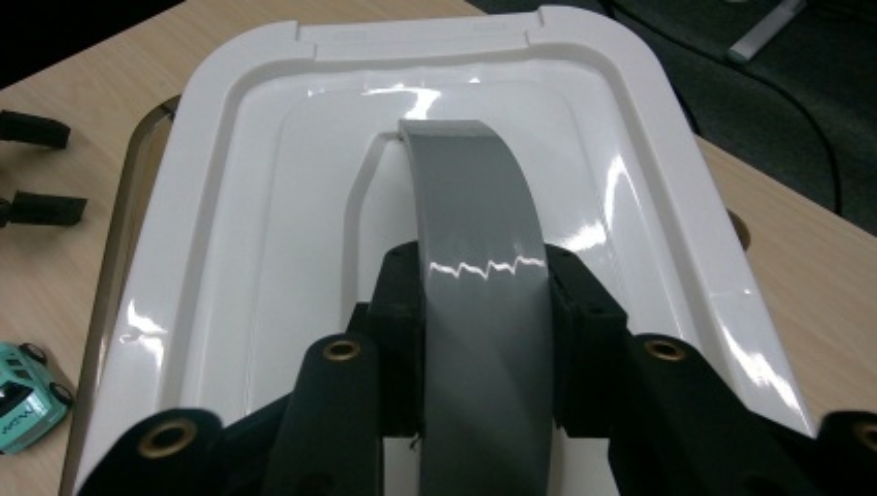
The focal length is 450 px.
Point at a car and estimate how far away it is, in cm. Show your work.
Pixel: (27, 399)
Endpoints: (36, 346), (36, 441)
Size in pixels = 441 - 346 = 95 px
Actual size: about 5.9 cm
Distance from the camera = focal length * actual size / size in pixels = 450 * 5.9 / 95 = 27.9 cm
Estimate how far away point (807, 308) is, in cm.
33.5
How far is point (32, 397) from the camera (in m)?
0.258
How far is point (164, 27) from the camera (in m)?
0.448
